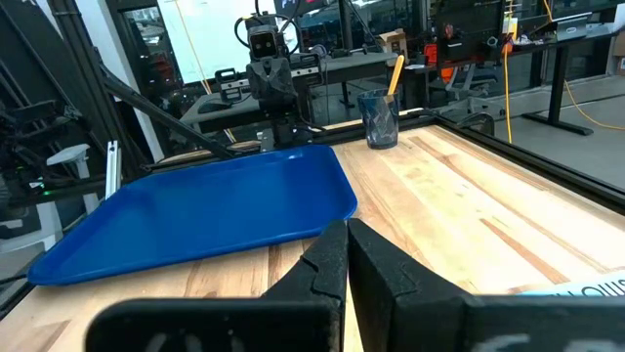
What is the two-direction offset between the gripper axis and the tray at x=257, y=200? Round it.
0.12 meters left / 0.17 meters down
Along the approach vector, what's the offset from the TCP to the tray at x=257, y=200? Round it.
0.40 meters
